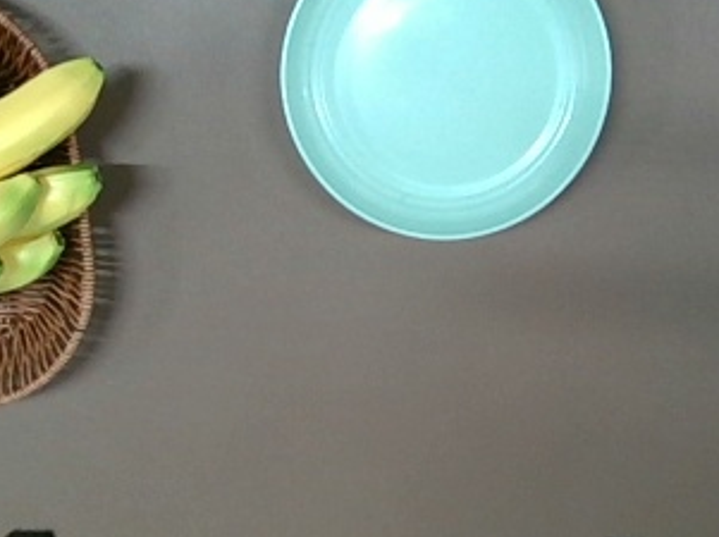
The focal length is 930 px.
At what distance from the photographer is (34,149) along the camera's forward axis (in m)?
0.538

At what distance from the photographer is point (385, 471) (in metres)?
0.650

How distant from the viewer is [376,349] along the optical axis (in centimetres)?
62.8

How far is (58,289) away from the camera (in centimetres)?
62.1

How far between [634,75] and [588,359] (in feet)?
0.618

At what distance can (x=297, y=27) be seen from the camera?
55.6cm

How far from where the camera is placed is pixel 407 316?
620mm

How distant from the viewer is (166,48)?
23.16 inches

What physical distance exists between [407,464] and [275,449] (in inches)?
3.63

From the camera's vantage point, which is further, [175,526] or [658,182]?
[175,526]

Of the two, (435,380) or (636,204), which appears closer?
(636,204)

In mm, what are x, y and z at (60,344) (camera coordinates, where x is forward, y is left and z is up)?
(616, 196, -50)

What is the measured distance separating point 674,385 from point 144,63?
0.407 m

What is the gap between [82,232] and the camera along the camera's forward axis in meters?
0.589

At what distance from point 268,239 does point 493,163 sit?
0.510 feet

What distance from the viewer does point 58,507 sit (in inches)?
26.82

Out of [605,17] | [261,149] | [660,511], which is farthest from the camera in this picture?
[660,511]

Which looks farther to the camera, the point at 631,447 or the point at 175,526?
the point at 175,526

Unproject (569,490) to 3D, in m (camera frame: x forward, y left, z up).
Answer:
(0.642, -0.146, -0.154)

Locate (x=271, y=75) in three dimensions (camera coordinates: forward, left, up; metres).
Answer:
(0.586, 0.056, 0.123)

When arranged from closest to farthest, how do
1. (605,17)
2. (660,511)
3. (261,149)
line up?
1. (605,17)
2. (261,149)
3. (660,511)

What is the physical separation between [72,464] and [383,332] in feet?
0.805

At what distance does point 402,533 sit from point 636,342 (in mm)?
213
